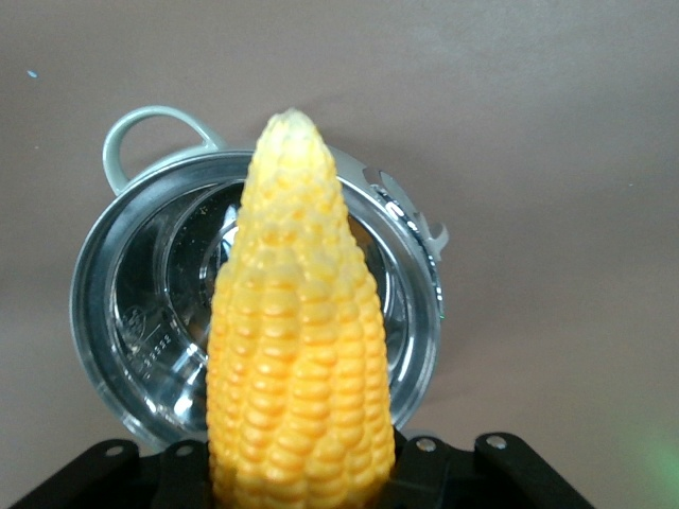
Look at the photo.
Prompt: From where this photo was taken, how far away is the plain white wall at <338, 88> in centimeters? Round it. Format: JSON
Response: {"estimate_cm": null}

Prompt: Where in the image do you see the corn, and how far from the camera (in centimeters)? Format: JSON
Response: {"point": [296, 350], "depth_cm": 9}

Prompt: How much distance separates the camera from the spot at pixel <602, 16> in centimeters? Round it. Format: JSON
Response: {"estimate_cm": 31}

Prompt: Does the photo show a pot? Format: JSON
Response: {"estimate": true}

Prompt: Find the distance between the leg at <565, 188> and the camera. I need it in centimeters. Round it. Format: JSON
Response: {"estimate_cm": null}

